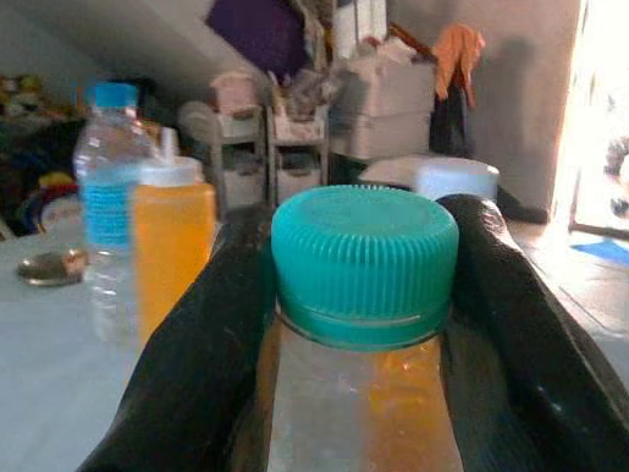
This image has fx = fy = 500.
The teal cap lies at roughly 7cm from the camera.
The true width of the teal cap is 3cm.
